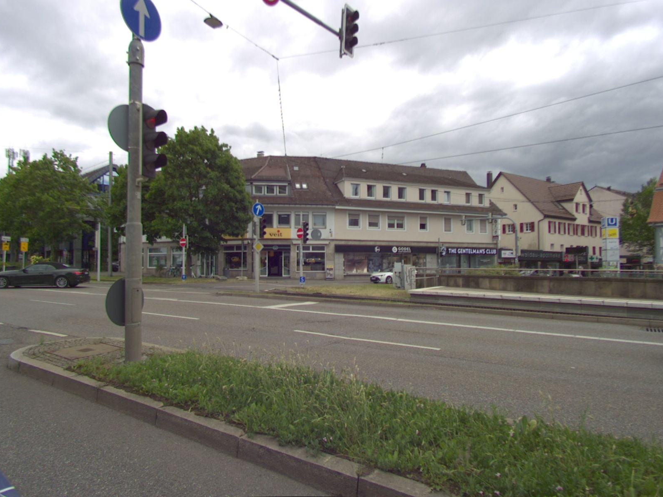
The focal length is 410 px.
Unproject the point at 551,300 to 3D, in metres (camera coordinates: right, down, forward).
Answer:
(7.56, 1.73, 14.91)

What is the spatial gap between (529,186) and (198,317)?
187 ft

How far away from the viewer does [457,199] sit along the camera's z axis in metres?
45.1

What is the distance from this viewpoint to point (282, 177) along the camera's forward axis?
39765 millimetres

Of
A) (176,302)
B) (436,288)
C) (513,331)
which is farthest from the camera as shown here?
(436,288)

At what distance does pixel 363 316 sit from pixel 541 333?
4.62 m

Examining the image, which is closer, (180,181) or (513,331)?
(513,331)

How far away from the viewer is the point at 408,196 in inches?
1676

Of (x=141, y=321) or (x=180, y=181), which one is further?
(x=180, y=181)

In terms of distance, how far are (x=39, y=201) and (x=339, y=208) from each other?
32.5m

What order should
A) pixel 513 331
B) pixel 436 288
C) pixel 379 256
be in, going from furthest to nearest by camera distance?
1. pixel 379 256
2. pixel 436 288
3. pixel 513 331

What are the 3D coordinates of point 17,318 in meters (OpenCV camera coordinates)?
(-8.78, 1.90, 10.95)

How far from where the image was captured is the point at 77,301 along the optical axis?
53.9ft

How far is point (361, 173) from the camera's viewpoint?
44.9 m

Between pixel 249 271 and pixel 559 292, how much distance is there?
26434mm

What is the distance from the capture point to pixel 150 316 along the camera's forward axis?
1169cm

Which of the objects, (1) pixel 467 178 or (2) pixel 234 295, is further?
(1) pixel 467 178

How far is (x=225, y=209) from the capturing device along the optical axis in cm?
2925

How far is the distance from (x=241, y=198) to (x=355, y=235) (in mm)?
13214

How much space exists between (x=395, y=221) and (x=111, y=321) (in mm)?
33575

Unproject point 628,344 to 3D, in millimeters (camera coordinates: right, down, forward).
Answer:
(5388, 1702, 7962)

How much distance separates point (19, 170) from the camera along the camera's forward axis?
1920 inches

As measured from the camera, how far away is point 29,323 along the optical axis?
10.0 meters
